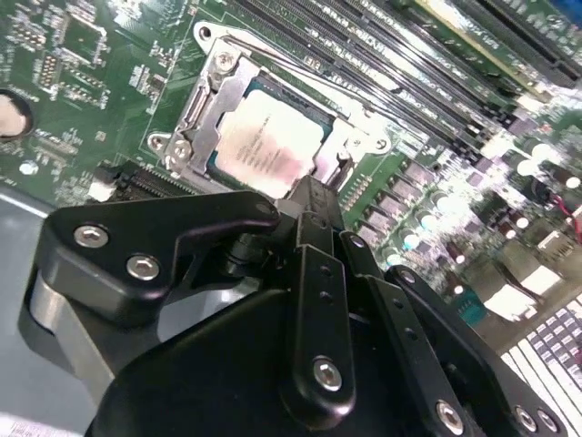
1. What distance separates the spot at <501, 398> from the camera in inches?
~3.3 in
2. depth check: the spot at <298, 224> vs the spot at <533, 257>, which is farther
The spot at <533, 257>
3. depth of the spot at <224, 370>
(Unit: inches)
~2.5 in
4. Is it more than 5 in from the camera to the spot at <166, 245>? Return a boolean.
False
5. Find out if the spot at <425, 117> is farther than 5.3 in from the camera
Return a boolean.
True
